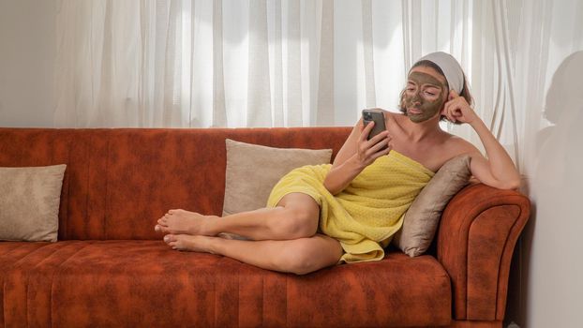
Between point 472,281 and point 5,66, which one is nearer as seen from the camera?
point 472,281

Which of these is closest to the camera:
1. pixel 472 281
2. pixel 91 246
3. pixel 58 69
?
pixel 472 281

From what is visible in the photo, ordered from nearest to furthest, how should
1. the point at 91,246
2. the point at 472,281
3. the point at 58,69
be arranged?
1. the point at 472,281
2. the point at 91,246
3. the point at 58,69

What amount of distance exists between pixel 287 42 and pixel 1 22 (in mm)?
1456

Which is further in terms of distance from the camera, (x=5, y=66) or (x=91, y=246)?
(x=5, y=66)

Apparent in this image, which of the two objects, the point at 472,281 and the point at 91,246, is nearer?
the point at 472,281

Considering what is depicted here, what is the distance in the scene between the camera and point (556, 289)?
224cm

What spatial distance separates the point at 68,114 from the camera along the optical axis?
3.50m

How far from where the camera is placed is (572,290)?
2.12 meters

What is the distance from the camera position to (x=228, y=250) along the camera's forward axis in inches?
100

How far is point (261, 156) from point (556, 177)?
4.15ft

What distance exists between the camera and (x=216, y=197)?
3.12 meters

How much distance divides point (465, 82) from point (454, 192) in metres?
0.45

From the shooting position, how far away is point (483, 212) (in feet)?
7.72

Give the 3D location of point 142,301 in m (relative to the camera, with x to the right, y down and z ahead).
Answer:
(-0.50, 0.46, 2.35)

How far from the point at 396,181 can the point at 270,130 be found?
2.40 feet

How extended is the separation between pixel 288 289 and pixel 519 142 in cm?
107

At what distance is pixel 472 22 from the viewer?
3.30 metres

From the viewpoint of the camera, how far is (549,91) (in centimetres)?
230

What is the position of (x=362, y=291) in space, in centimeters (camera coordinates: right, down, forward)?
(23, 42, 232)

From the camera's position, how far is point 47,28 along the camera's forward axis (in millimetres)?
3545

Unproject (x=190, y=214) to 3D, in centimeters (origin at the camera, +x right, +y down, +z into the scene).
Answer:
(-40, 20, 279)

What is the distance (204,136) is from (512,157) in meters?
1.33
